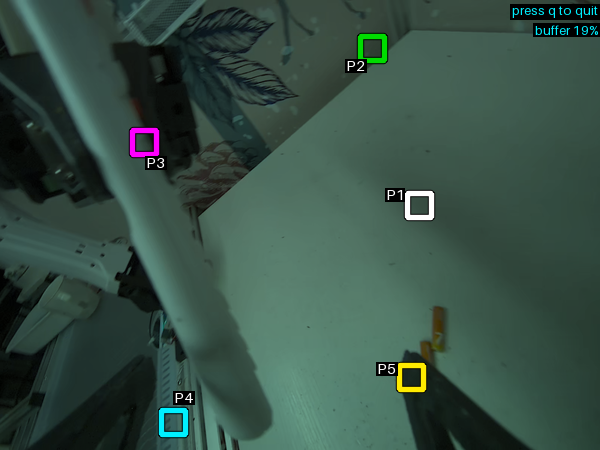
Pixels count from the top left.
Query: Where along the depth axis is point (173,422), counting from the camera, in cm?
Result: around 36.7 centimetres
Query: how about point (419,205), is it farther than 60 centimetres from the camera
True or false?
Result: false
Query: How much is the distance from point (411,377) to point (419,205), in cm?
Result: around 32.1 centimetres
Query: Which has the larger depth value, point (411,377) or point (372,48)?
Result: point (372,48)
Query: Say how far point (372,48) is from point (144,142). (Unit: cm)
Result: around 78.8 centimetres
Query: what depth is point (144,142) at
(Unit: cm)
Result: around 7.8 centimetres
